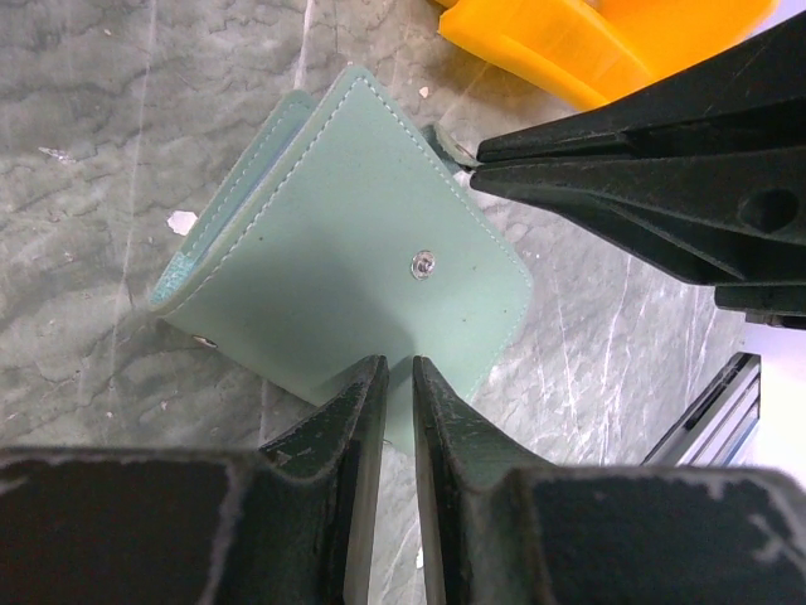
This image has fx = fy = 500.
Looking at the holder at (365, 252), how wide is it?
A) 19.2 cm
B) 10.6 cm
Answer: B
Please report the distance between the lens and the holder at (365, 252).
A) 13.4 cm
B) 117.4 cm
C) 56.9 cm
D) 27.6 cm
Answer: A
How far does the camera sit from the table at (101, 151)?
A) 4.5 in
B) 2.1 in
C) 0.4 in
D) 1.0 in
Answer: A
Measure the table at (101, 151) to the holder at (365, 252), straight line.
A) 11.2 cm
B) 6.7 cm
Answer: B
